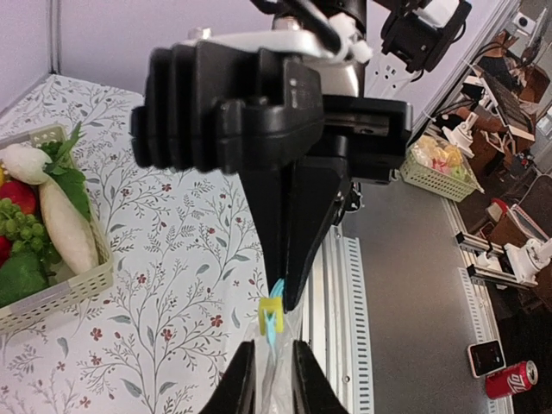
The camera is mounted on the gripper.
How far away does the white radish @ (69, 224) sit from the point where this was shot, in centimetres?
32.4 centimetres
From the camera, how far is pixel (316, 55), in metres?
0.063 metres
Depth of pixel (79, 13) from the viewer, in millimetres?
526 millimetres
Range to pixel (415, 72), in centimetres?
36.3 centimetres
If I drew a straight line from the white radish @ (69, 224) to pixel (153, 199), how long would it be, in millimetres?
168 millimetres
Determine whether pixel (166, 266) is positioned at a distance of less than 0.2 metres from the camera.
No
